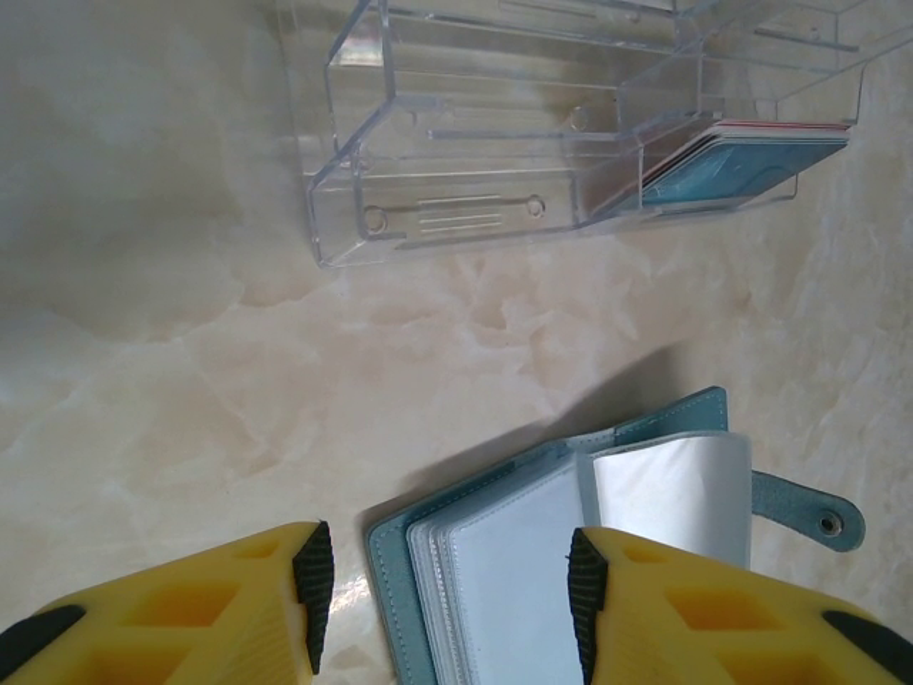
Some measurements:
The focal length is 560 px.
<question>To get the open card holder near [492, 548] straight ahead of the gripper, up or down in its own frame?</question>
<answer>down</answer>
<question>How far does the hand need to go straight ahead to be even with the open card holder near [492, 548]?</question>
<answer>2.4 inches</answer>
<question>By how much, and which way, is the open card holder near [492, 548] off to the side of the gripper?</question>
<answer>0.5 inches right</answer>
